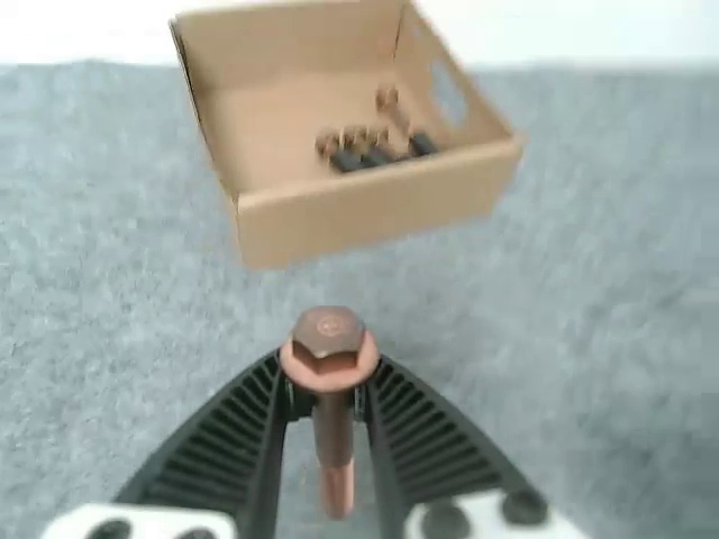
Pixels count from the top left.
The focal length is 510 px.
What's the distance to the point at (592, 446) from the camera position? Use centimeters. 29.5 cm
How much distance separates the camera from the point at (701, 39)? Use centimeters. 50.8 cm
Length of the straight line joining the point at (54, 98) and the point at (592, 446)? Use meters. 0.446 m
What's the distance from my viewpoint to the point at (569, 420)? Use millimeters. 302 mm
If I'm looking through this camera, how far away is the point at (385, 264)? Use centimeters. 34.6 cm
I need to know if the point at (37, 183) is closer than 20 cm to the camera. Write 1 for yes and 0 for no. 0
